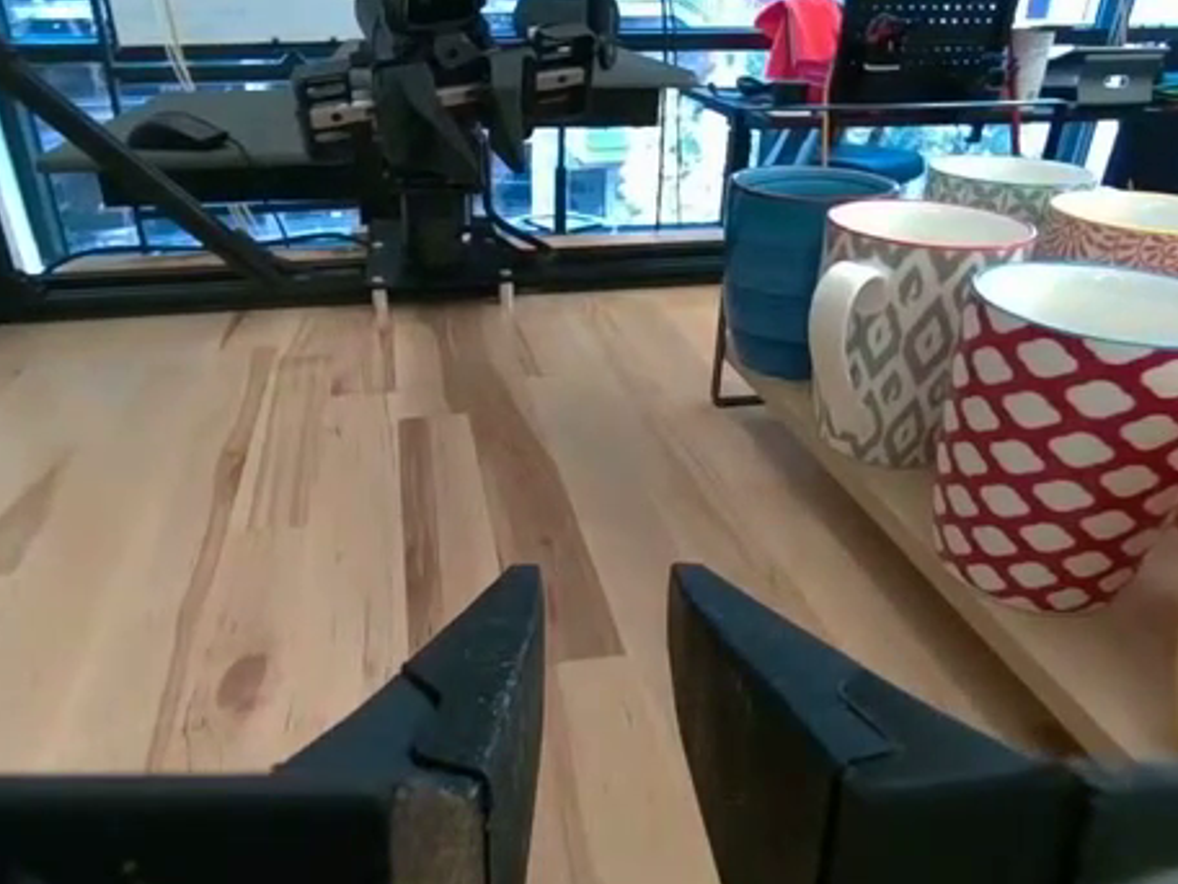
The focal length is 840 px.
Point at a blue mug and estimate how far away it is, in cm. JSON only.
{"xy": [784, 197], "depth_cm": 41.3}
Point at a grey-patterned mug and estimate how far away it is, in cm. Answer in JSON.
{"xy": [910, 246], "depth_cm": 32.9}
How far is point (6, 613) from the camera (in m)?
0.366
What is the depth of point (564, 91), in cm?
52.6
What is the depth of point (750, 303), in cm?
45.2
